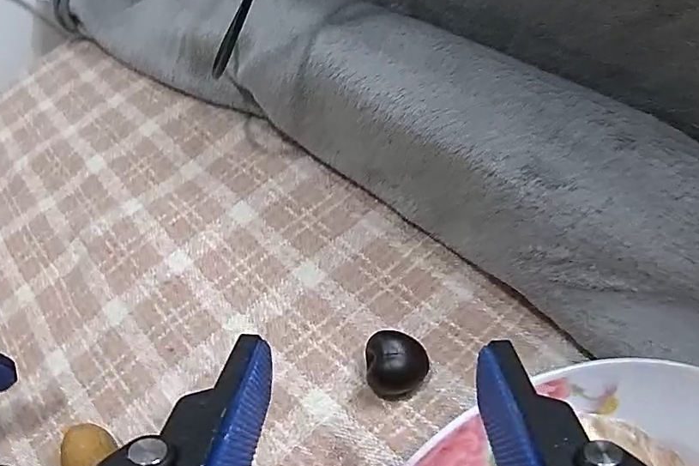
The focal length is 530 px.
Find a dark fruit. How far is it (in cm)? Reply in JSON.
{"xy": [396, 360], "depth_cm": 18.6}
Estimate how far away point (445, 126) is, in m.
0.195
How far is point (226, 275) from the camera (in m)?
0.232
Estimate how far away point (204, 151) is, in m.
0.278
